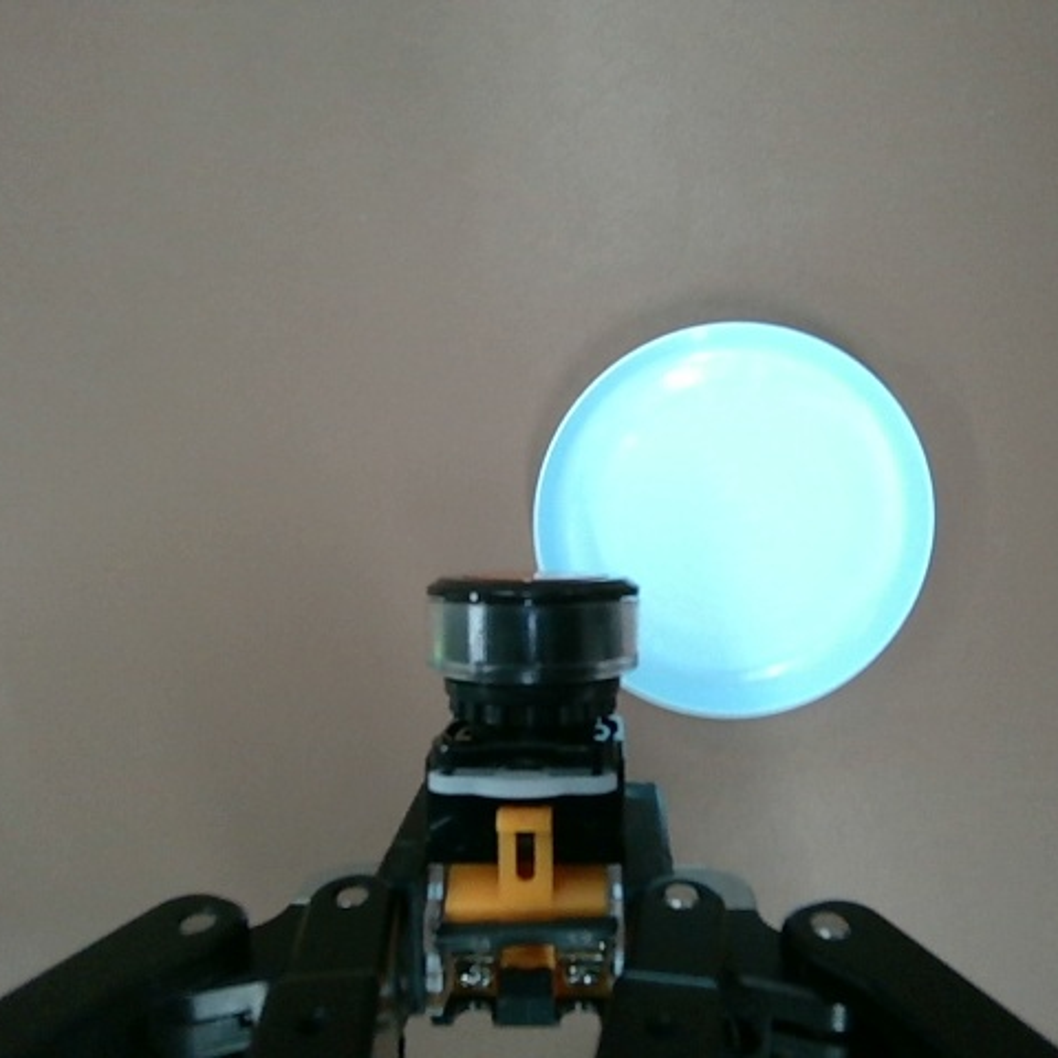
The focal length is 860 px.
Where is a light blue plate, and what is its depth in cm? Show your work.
Location: (739, 468)
Endpoints: (626, 355), (854, 672)
Span in pixels = √((854 - 626)² + (672 - 355)²) = 390 px
Actual span ≈ 18.6 cm
Distance = focal length · actual span / span in pixels = 860 · 18.6 / 390 = 41.0 cm
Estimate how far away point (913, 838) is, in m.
0.439
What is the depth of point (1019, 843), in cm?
43.7
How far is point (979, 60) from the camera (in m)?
0.381
